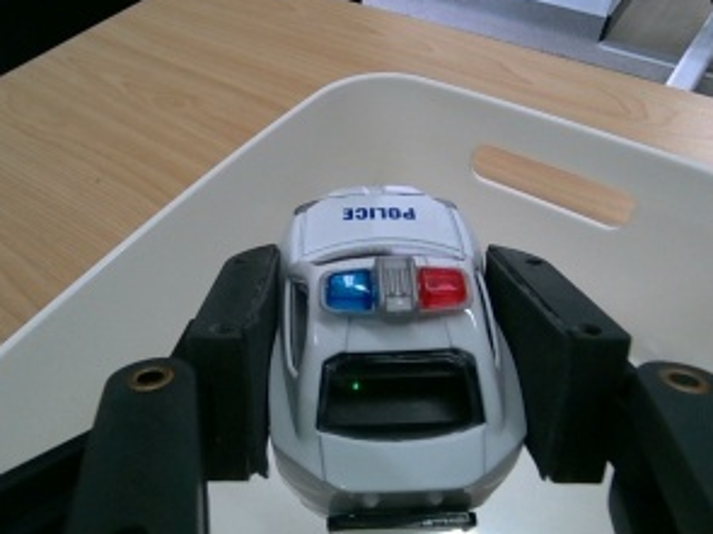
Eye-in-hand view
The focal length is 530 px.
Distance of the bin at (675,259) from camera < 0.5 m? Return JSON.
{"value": true}
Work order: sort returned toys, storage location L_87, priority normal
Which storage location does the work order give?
L_87
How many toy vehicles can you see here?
One
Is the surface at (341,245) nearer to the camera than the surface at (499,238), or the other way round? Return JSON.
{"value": "surface at (341,245)"}
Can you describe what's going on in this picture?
Two black gripper fingers are on either side of a white toy police car with a blue and red light bar on its roof. Beneath it is a pale plastic bin with a handle slot, resting on a light wood-grain surface.
